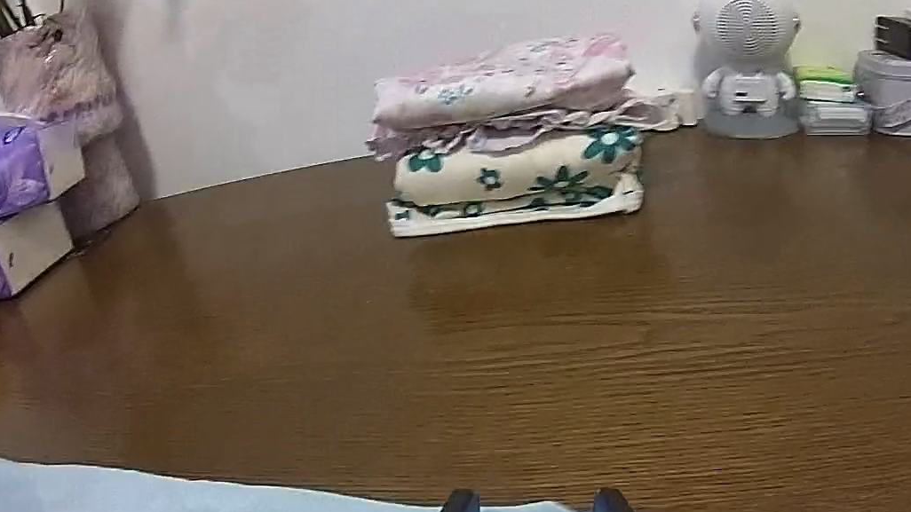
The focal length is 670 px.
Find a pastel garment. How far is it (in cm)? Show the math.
Location: (564, 161)
Edges: (394, 187), (640, 157)
Size in pixels = sqrt((640 - 394)^2 + (187 - 157)^2) = 248 px
True size: about 15.3 cm
Distance from the camera = focal length * true size / size in pixels = 670 * 15.3 / 248 = 41.3 cm
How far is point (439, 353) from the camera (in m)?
0.292
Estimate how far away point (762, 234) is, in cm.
34.8
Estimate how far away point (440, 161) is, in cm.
39.3
